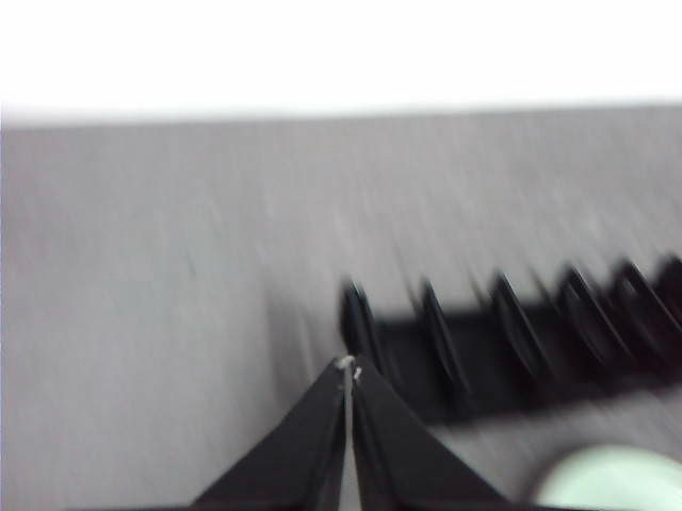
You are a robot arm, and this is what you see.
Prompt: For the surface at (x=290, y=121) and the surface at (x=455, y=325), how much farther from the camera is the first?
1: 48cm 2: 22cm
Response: 2

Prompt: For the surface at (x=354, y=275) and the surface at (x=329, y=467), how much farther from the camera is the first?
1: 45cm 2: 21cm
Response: 1

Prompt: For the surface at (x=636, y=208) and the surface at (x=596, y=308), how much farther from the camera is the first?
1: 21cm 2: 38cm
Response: 1

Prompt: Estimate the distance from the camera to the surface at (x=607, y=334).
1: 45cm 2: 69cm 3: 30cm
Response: 1

